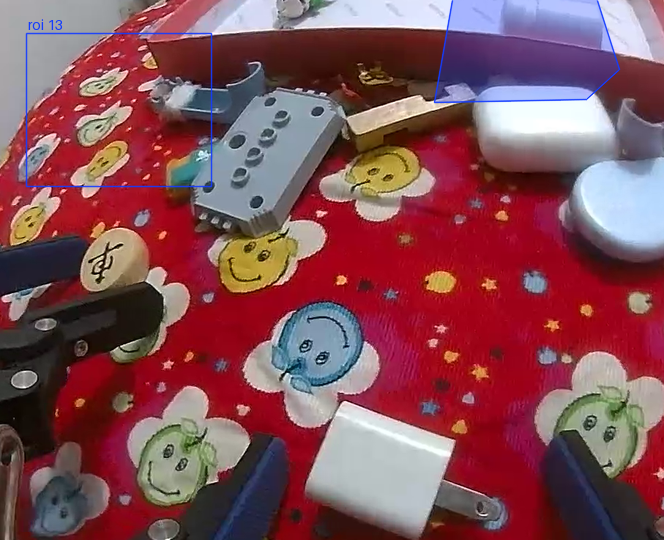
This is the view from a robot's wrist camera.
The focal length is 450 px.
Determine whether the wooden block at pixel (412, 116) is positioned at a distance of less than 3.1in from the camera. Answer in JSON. {"answer": false}
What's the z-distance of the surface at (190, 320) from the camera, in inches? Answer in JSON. {"answer_in": 6}
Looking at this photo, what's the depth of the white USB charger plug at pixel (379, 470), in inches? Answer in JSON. {"answer_in": 4}
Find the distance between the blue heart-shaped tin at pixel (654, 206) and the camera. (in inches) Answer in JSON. {"answer_in": 5}
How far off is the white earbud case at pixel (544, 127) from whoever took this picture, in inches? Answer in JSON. {"answer_in": 6}
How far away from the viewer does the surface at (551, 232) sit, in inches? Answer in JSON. {"answer_in": 6}
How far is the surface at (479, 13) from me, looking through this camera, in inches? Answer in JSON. {"answer_in": 9}
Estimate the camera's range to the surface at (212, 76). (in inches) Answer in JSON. {"answer_in": 9}
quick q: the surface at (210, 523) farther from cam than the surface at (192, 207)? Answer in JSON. {"answer": false}
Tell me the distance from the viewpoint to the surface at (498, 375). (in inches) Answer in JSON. {"answer_in": 5}
